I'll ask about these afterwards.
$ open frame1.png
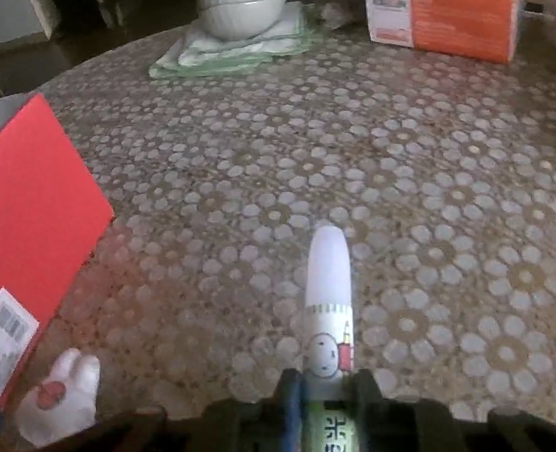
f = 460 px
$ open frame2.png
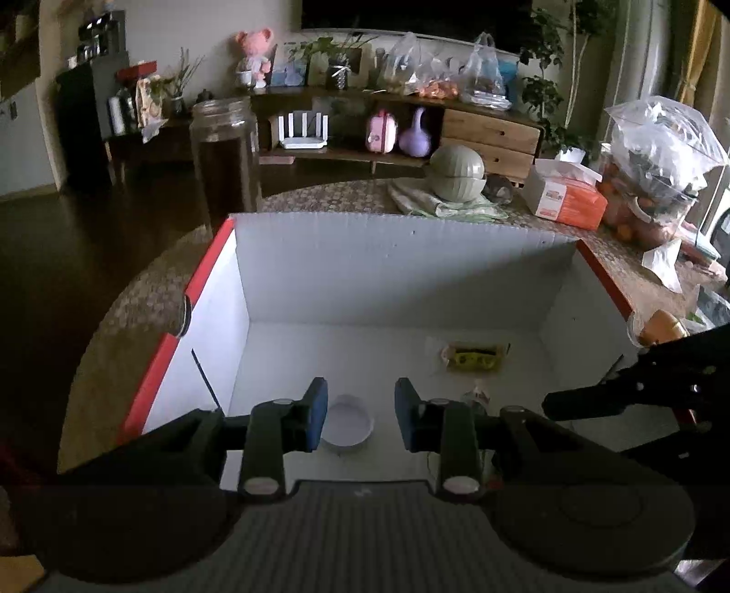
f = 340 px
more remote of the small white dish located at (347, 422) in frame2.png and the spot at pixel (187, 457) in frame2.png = small white dish located at (347, 422) in frame2.png
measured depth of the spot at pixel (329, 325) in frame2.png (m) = 0.292
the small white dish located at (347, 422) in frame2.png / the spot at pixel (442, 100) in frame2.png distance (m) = 1.639
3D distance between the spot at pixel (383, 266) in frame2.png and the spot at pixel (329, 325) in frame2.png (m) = 0.075
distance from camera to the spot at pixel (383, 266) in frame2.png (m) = 0.253
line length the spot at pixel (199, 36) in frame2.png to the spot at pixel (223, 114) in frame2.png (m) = 2.001
